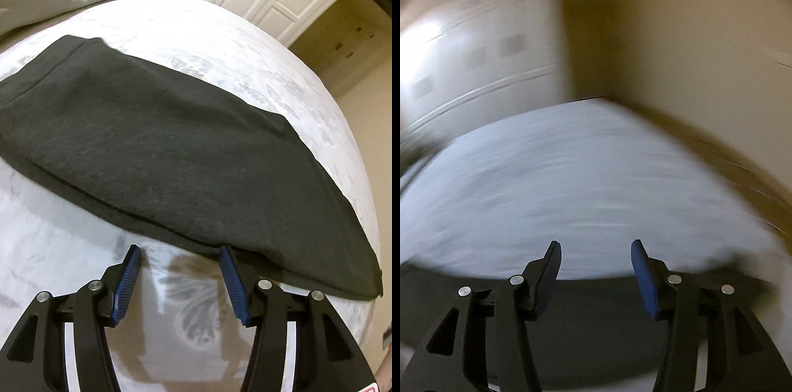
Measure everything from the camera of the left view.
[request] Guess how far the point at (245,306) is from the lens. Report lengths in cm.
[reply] 6.6 centimetres
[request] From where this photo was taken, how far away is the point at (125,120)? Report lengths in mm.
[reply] 129 millimetres
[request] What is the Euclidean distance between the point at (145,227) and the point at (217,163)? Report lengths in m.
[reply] 0.079 metres
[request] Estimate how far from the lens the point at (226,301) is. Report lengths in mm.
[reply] 130 millimetres
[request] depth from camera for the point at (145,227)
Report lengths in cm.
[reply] 12.2 centimetres
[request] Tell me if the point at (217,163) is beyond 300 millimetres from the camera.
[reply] no
